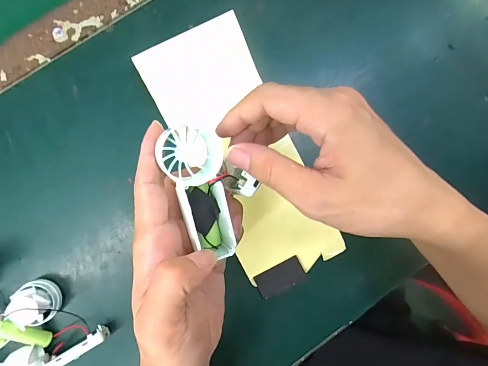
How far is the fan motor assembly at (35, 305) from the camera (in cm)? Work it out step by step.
Opposite edges: (6, 305), (62, 305)
Real span ≈ 5.2 cm
Span in the image = 62 - 6 = 56 px
Focal length ≈ 320 px
Distance from the camera = focal length * real span / span in the image = 320 * 5.2 / 56 = 29.7 cm
